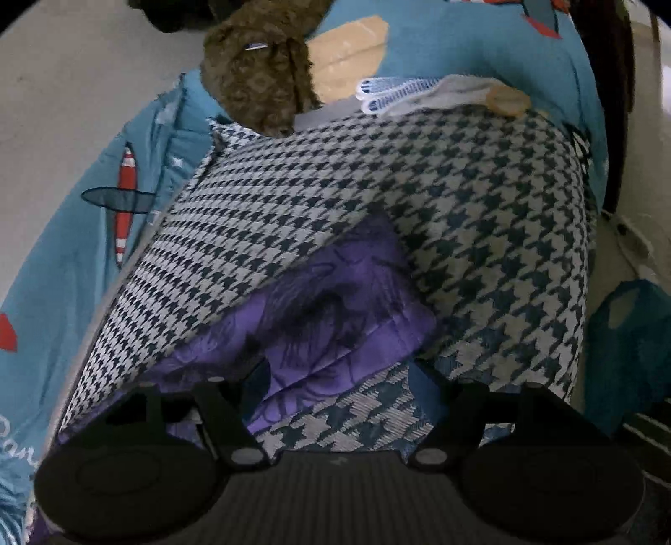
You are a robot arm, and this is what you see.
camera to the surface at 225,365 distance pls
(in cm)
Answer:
21.4 cm.
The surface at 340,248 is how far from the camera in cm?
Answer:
21.0 cm.
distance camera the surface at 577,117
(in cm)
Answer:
22.9 cm.
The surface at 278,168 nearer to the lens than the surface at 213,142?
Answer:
Yes.
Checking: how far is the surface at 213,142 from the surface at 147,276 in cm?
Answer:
28.0 cm.
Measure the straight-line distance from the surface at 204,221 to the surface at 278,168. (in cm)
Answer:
11.1 cm.
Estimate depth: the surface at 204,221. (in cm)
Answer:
35.4 cm.
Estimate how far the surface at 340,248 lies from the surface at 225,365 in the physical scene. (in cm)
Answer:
11.8 cm.
